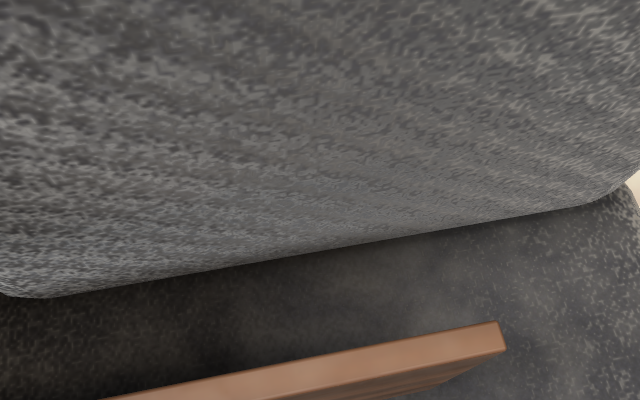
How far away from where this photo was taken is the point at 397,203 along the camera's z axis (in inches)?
14.28

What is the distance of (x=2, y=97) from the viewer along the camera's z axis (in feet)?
0.651

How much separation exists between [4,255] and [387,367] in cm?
21.2

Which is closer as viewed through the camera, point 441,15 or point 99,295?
point 441,15

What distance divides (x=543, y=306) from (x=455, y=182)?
15.0 centimetres

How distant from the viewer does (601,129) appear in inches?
12.76

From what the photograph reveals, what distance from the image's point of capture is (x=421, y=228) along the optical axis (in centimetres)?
41.7

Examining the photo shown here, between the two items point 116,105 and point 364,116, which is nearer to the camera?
point 116,105

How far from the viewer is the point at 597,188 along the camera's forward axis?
0.416 m

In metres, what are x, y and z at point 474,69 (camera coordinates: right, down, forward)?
(0.064, -0.054, 0.243)

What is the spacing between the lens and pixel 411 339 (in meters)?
0.269

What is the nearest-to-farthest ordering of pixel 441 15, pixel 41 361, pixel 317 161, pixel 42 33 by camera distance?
pixel 42 33 → pixel 441 15 → pixel 317 161 → pixel 41 361

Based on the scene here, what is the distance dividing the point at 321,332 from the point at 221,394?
0.170 metres

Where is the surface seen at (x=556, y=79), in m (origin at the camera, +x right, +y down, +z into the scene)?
(0.107, -0.055, 0.264)

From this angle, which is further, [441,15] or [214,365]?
[214,365]

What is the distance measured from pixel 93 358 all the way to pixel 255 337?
0.111 m

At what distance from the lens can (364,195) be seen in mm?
340

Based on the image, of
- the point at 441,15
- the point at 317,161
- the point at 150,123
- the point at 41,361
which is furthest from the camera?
the point at 41,361

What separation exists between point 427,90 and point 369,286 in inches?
8.46

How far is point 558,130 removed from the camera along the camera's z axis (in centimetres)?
31.4

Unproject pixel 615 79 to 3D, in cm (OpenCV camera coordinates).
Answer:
(13.9, -5.7, 27.5)

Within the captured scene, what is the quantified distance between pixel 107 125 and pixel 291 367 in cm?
13.0

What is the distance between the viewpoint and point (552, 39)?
0.769 ft
